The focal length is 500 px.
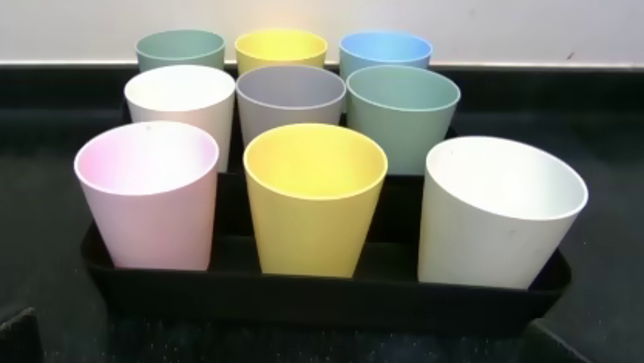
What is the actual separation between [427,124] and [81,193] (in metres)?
0.27

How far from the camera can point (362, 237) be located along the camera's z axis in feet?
0.92

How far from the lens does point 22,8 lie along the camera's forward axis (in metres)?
0.45

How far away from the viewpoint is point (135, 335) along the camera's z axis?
271 millimetres

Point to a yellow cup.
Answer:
[312, 200]

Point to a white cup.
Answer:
(499, 212)

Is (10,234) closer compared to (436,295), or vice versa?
(436,295)

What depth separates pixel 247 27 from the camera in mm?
476

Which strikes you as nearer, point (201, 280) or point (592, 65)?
point (201, 280)

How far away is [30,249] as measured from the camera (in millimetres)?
321

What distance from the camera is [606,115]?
20.76 inches

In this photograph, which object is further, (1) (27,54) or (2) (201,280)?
(1) (27,54)

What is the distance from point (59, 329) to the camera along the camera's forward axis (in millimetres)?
269

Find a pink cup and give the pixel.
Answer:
(147, 196)

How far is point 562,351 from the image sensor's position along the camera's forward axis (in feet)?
0.30

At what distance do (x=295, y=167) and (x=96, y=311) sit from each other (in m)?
0.15

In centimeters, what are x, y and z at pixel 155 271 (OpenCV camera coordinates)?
(-8.8, 4.7, 25.6)

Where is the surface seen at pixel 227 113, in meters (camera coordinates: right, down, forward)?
(-0.067, -0.048, 0.348)

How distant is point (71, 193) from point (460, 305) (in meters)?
0.29

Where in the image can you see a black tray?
[278, 295]
